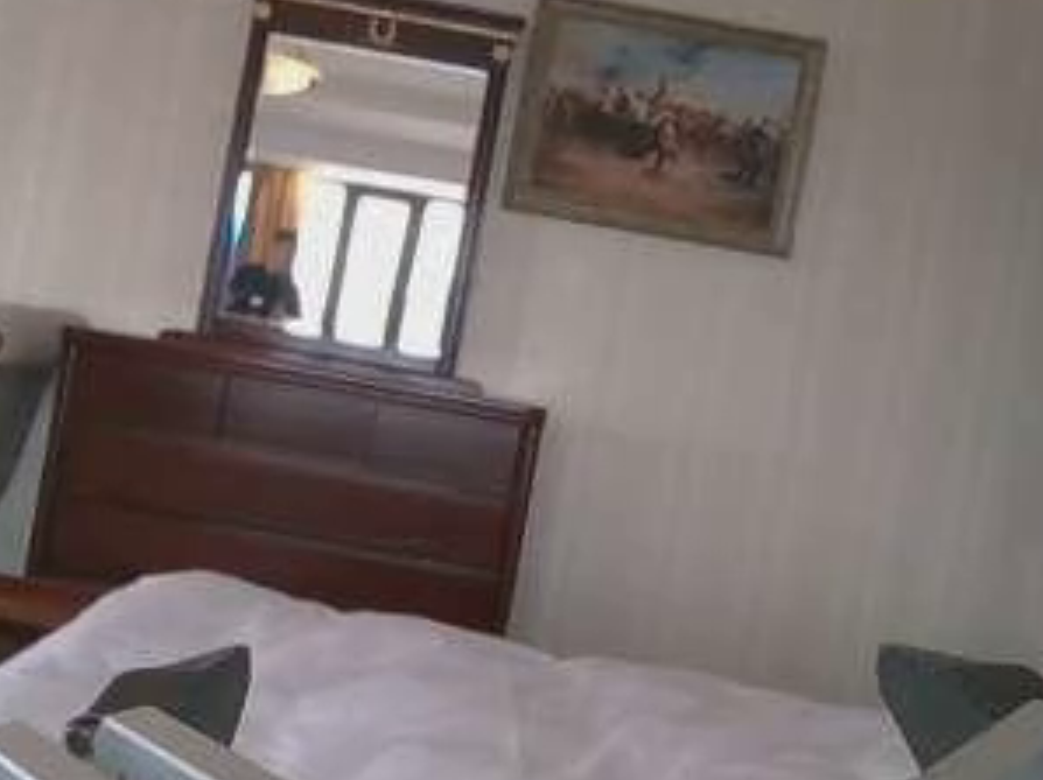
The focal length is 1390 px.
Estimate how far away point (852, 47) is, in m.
3.744
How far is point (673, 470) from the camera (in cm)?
372.7
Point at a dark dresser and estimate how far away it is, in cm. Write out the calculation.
Location: (351, 487)
Endpoints: (52, 450), (525, 506)
Size in pixels = sqrt((525 - 52)^2 + (506 - 450)^2) = 476 px
True size ≈ 110.8 cm
Distance from the camera = focal length * true size / size in pixels = 1390 * 110.8 / 476 = 323.6 cm
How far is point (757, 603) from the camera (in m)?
3.733
